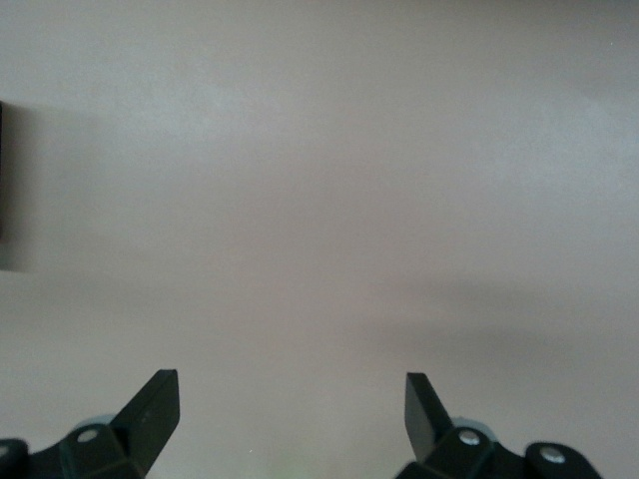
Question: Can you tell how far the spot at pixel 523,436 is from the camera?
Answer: approximately 60.7 cm

